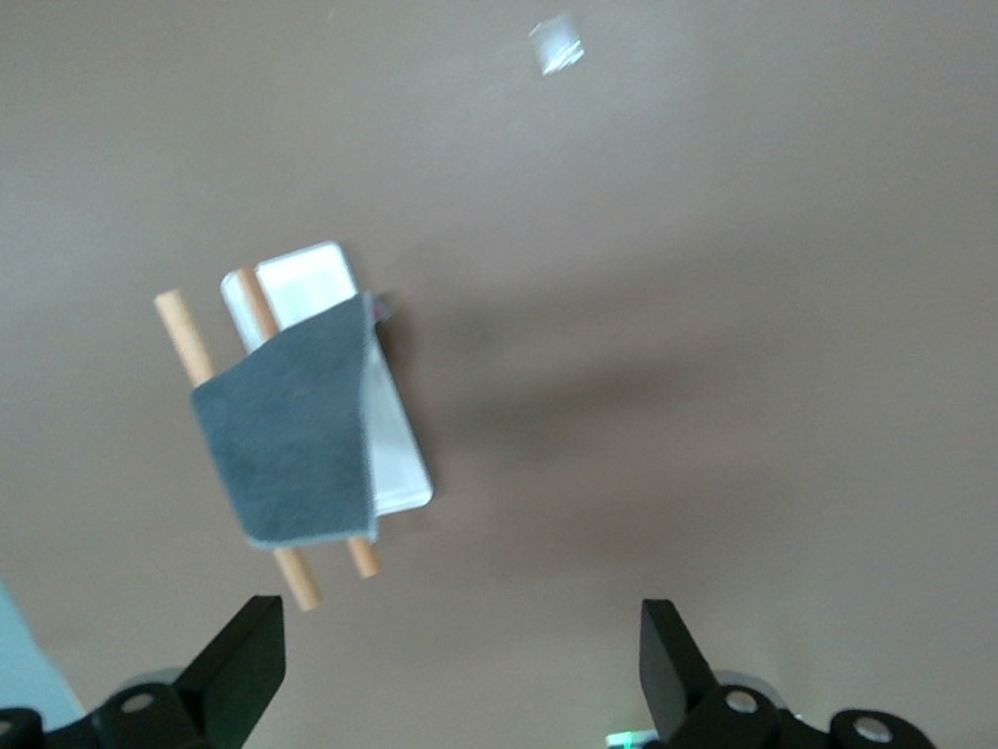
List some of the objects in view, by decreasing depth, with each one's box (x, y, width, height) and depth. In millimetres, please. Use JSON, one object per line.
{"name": "white plastic tray", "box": [221, 242, 211, 273], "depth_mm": 493}
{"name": "wooden dowel", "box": [235, 267, 147, 312], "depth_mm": 453}
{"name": "blue gray cloth", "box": [192, 295, 184, 254], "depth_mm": 405}
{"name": "wooden dowel", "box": [154, 290, 167, 322], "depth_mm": 375}

